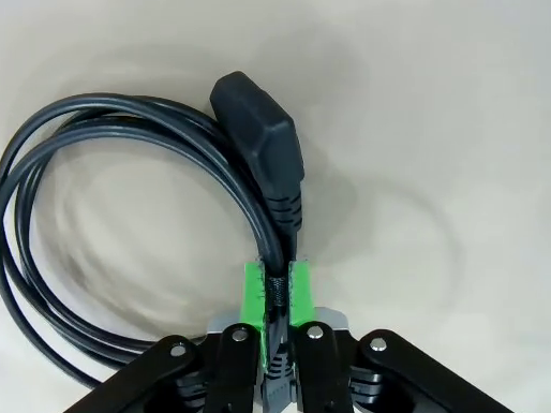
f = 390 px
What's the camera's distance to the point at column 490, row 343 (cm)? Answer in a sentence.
In this image, the depth of the point at column 490, row 343 is roughly 17.2 cm.

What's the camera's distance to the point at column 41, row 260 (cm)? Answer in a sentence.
In this image, the depth of the point at column 41, row 260 is roughly 18.6 cm.

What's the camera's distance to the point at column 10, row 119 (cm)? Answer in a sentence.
In this image, the depth of the point at column 10, row 119 is roughly 15.8 cm.

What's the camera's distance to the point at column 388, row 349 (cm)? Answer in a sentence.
In this image, the depth of the point at column 388, row 349 is roughly 10.0 cm.

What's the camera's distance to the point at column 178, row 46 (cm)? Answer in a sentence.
In this image, the depth of the point at column 178, row 46 is roughly 13.9 cm.

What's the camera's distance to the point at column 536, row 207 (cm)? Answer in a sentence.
In this image, the depth of the point at column 536, row 207 is roughly 14.4 cm.

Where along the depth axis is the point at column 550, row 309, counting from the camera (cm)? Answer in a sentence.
The camera depth at the point at column 550, row 309 is 16.1 cm.

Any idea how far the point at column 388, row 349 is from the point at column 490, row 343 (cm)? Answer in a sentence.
The distance separating the point at column 388, row 349 and the point at column 490, row 343 is roughly 11.3 cm.

